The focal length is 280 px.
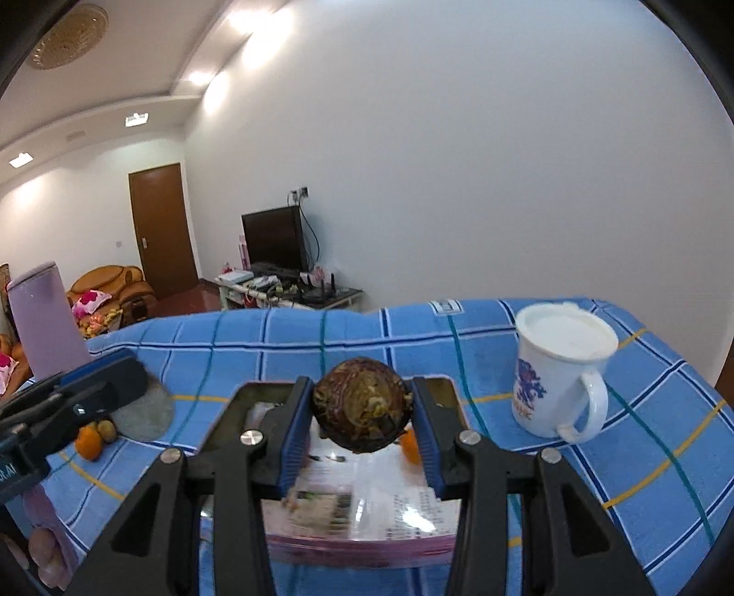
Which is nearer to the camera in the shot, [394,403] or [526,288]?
[394,403]

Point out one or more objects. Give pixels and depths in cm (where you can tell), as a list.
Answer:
- small orange fruit (408, 446)
- lilac container (45, 317)
- dark brown wrinkled fruit (359, 406): 10.0 cm
- white mug (560, 372): 16.6 cm
- shallow pink box (367, 532): 14.7 cm

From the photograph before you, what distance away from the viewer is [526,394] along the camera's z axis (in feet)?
0.663

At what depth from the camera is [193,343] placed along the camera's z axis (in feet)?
1.141

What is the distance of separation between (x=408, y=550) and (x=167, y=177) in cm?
493.4

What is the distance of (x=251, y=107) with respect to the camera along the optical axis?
5.938 feet

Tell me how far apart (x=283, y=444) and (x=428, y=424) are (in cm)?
4.7

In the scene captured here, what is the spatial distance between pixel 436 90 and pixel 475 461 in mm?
1362

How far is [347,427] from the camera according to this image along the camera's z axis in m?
0.099

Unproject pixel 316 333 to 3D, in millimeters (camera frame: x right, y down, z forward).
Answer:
(-50, 23, 334)

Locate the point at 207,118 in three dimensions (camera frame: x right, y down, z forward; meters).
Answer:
(-1.861, -2.406, 2.460)

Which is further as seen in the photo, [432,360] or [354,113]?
[354,113]

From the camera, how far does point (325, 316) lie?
13.89 inches

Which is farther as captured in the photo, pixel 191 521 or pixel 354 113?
pixel 354 113

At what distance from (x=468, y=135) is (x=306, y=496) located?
4.089 ft

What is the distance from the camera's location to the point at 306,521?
0.158 m

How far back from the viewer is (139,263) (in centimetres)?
326.7

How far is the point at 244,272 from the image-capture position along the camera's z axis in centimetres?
229.2
